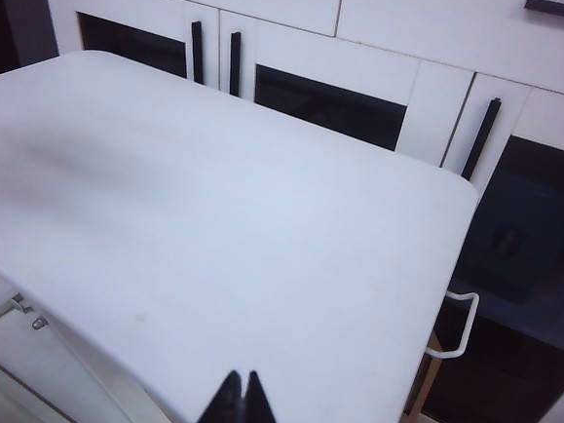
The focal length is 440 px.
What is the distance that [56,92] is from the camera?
0.67 metres

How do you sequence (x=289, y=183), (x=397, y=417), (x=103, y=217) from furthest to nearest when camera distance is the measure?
(x=289, y=183)
(x=103, y=217)
(x=397, y=417)

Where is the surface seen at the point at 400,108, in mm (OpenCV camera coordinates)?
(175, -152, 651)

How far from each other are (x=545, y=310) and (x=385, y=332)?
0.52 meters

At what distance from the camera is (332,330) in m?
0.38

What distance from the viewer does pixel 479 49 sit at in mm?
559

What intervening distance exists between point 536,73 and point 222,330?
484mm

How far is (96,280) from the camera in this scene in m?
0.40

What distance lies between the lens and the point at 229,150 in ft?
1.93

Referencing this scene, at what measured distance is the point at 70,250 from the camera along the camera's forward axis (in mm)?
419

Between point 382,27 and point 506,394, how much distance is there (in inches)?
28.66

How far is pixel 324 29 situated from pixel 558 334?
24.93 inches

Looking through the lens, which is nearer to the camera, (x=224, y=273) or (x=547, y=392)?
(x=224, y=273)

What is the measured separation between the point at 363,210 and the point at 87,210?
30.4cm

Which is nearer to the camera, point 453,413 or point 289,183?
point 289,183

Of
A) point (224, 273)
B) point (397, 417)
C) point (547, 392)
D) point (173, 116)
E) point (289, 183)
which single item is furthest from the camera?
point (547, 392)

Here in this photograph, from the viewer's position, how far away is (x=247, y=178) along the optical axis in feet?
1.78

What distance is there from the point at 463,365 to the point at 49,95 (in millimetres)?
889

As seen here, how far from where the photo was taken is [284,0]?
25.38 inches

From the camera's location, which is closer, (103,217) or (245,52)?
(103,217)

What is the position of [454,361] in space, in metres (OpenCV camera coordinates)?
(0.347, 0.301, 0.901)

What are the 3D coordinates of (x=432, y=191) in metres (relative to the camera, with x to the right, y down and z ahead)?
(0.191, -0.025, 0.560)

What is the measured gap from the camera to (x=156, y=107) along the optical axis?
0.67m
